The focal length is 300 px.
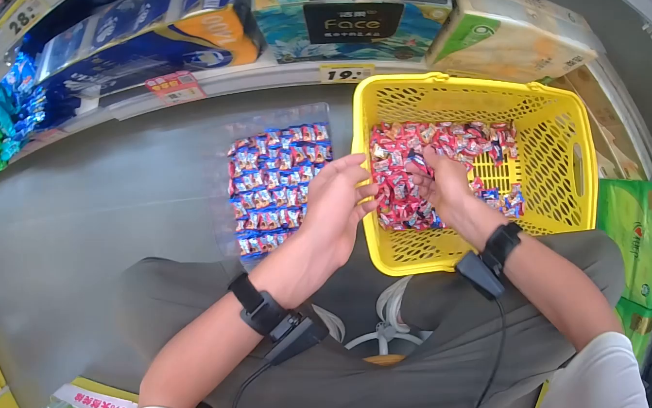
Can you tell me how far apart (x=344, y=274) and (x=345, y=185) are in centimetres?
41.2

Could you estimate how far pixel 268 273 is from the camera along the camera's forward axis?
26.8cm

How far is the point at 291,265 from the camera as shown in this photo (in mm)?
270

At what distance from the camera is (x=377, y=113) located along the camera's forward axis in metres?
0.55

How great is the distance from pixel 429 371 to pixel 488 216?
0.22 meters

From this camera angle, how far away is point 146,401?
0.21m

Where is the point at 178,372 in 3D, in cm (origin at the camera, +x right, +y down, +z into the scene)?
(-14.7, 15.7, 23.0)

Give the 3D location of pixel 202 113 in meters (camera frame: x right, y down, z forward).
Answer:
(-0.293, -0.222, 0.649)

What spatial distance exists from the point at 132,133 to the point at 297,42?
53.4 centimetres

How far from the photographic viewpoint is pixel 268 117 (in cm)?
61.1

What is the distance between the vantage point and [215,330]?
0.821 ft

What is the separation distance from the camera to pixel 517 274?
0.30m

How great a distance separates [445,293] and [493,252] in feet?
0.52

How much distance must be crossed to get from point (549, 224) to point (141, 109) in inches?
37.56

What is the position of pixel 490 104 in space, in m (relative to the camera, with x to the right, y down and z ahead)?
(0.332, -0.215, 0.526)

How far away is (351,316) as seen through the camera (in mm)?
671

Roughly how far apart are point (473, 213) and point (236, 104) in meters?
0.55

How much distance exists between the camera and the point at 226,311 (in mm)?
259
